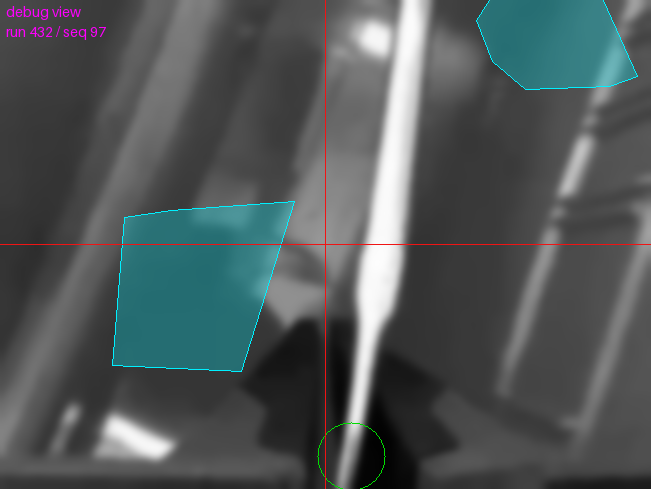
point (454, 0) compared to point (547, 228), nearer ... point (547, 228)
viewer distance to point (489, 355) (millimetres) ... 123
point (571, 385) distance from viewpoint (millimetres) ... 102
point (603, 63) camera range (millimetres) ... 136
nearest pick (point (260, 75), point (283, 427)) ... point (283, 427)
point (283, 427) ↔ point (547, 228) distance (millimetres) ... 88
